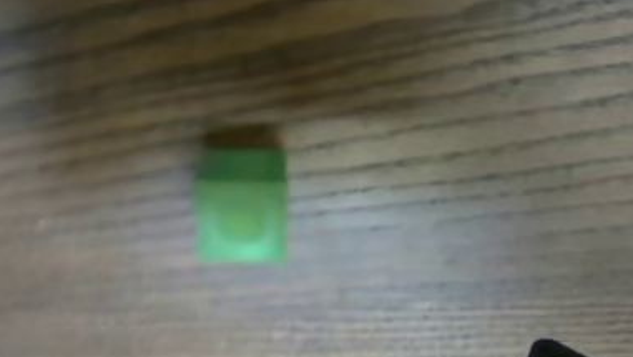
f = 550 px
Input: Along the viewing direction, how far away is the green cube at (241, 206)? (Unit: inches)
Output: About 5.9 inches.
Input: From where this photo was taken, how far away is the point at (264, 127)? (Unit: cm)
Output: About 16.9 centimetres.
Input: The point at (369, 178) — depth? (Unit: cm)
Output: About 17.7 centimetres.
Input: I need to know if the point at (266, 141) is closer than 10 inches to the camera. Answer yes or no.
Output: Yes.
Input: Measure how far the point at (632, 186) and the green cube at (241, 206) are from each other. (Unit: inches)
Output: About 4.9 inches.
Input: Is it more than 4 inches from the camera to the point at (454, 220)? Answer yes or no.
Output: Yes.
